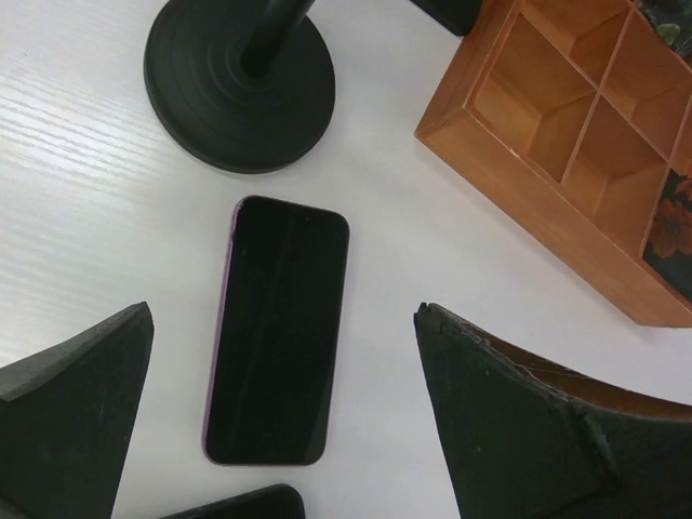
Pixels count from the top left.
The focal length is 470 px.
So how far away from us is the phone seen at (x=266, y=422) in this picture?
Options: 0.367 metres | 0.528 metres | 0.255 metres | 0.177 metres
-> 0.255 metres
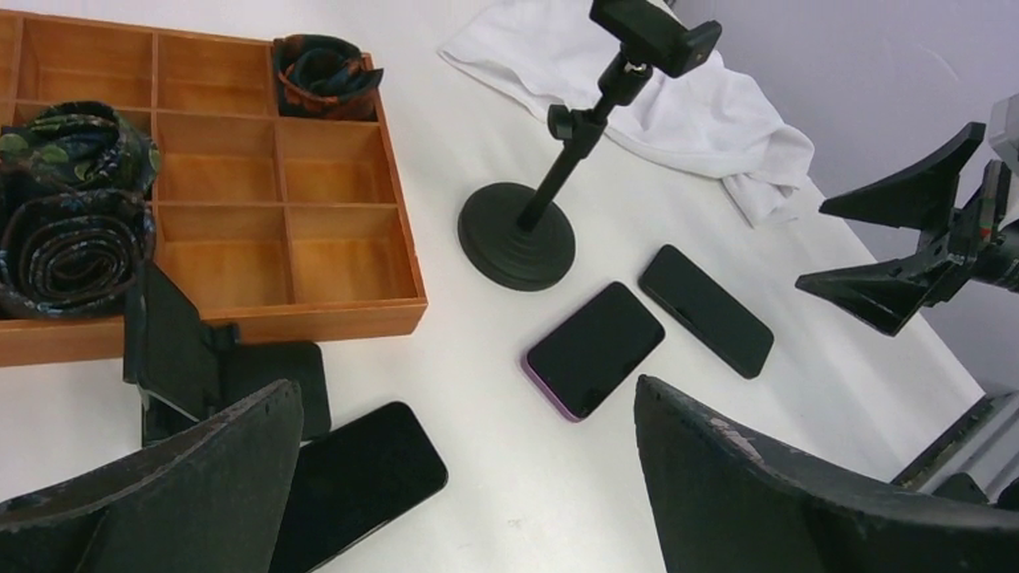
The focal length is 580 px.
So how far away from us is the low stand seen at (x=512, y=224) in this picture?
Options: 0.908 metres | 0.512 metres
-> 0.512 metres
